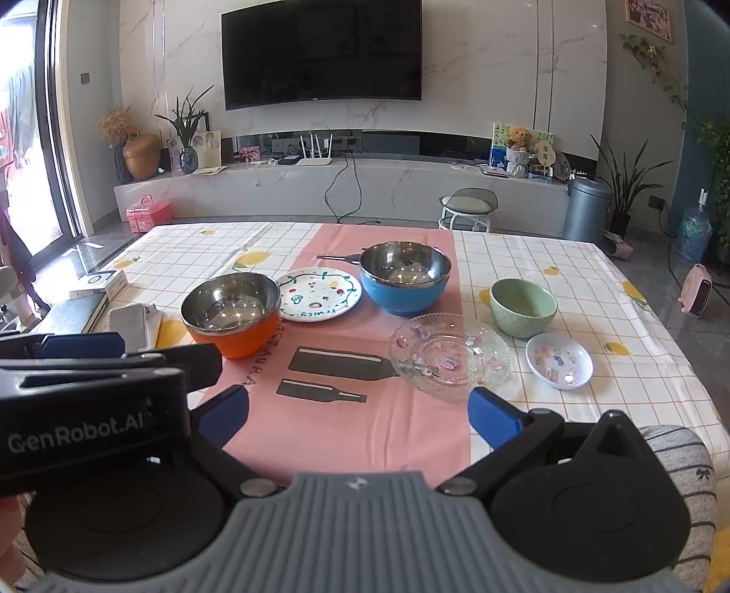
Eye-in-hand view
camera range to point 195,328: 0.35 m
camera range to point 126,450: 0.06 m
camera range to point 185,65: 1.68 m
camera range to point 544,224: 1.72 m
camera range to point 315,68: 1.60 m
